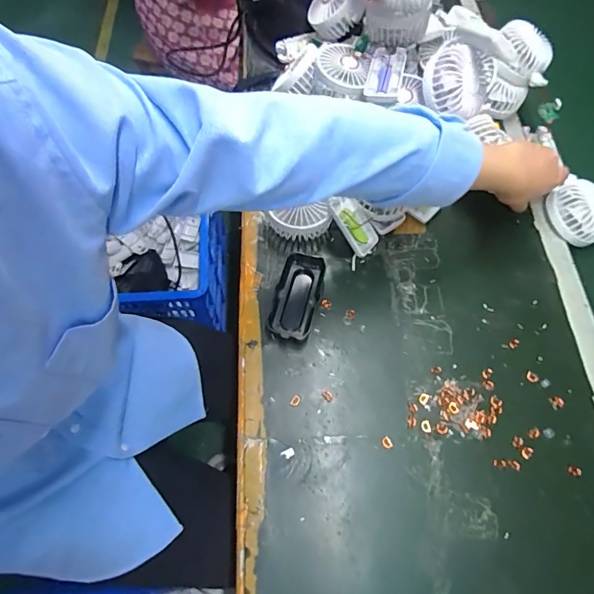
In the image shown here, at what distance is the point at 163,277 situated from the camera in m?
1.052

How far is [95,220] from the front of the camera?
26.0 cm

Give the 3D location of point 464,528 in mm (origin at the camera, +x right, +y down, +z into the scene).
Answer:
(168, 231, 412)

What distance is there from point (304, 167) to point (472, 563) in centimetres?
40.3

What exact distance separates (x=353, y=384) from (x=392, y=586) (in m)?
0.194

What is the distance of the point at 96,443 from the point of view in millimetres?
506

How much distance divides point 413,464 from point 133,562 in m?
0.335

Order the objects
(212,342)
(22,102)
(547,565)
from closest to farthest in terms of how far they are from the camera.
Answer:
(22,102)
(547,565)
(212,342)

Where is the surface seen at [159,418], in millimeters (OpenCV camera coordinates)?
(-184, 163, 553)

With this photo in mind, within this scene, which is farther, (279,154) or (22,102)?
(279,154)

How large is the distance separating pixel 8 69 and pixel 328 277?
0.383 meters

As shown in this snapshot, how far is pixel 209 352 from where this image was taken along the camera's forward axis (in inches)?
25.03

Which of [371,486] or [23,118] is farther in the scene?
[371,486]

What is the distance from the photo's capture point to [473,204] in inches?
22.51

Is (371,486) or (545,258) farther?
(545,258)

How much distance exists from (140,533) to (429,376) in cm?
37.9

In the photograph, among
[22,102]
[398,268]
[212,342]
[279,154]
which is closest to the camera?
[22,102]

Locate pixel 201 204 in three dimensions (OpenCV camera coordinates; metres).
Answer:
(-0.069, -0.067, 0.296)

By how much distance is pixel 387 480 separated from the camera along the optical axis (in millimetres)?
431

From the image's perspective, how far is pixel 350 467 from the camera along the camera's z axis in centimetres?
43.8

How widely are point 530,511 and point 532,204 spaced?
0.395 meters

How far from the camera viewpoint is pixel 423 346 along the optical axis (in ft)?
1.616

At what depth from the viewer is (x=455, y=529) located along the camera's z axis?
16.22 inches
